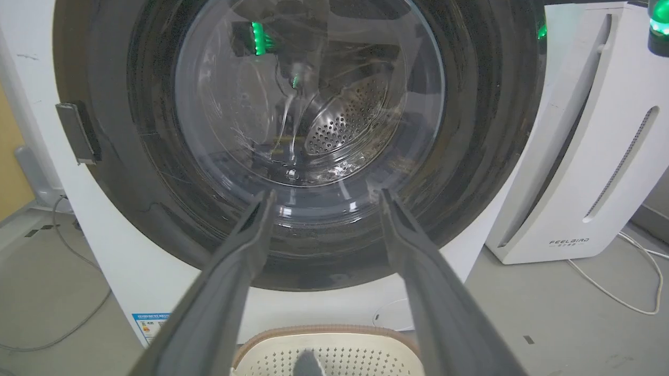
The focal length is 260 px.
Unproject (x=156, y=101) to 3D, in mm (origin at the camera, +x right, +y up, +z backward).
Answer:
(-189, 92, -267)

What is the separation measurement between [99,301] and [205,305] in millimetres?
781

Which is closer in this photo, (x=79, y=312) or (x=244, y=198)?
(x=244, y=198)

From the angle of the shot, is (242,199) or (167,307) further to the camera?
(167,307)

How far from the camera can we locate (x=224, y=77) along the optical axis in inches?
11.42

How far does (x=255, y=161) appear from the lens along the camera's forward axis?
357 millimetres

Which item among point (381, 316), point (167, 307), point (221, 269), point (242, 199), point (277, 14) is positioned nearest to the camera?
point (221, 269)

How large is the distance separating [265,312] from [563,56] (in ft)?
1.868

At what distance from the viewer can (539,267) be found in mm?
795

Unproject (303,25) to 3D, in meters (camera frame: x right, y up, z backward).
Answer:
(-0.034, 0.173, -0.269)

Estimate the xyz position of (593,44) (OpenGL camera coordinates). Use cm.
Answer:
(52.6, 29.1, -49.2)

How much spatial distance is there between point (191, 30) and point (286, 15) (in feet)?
0.314

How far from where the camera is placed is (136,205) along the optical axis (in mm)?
294

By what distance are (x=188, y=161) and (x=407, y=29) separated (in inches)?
11.59

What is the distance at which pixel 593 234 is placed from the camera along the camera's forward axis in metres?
0.749

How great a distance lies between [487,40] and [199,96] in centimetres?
31.2

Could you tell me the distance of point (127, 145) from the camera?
266 millimetres

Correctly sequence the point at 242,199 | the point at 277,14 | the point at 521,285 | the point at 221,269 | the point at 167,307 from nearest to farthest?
the point at 221,269 < the point at 277,14 < the point at 242,199 < the point at 167,307 < the point at 521,285

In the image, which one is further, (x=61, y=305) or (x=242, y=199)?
(x=61, y=305)

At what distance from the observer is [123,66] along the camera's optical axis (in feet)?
0.766

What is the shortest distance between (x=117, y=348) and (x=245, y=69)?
0.612 meters

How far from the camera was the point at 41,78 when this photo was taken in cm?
23.8

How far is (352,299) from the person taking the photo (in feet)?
1.553
